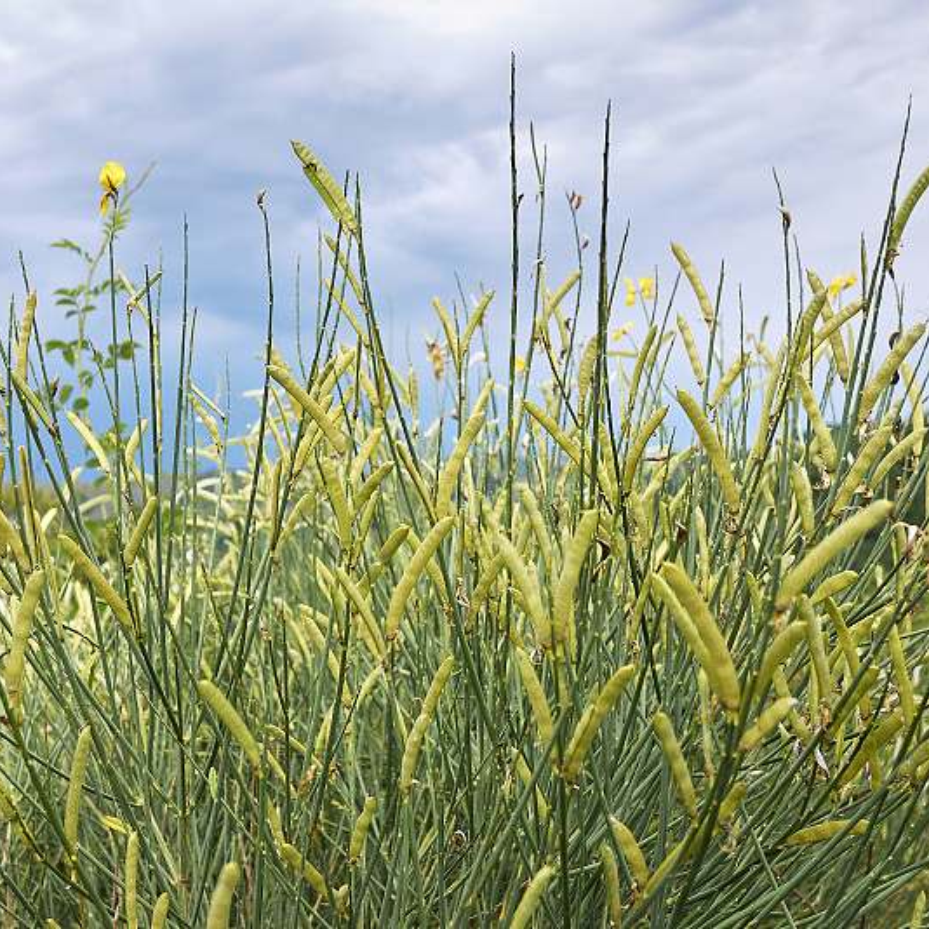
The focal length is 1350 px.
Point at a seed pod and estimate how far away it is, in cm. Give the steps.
Location: (707, 637)
Edges: (674, 562), (736, 712)
Span in pixels = √((736 − 674)² + (712 − 562)²) = 162 px
Physical span ≈ 7.0 cm
Distance from the camera = focal length × physical span ÷ span in pixels = 1350 × 7.0 ÷ 162 = 58.3 cm
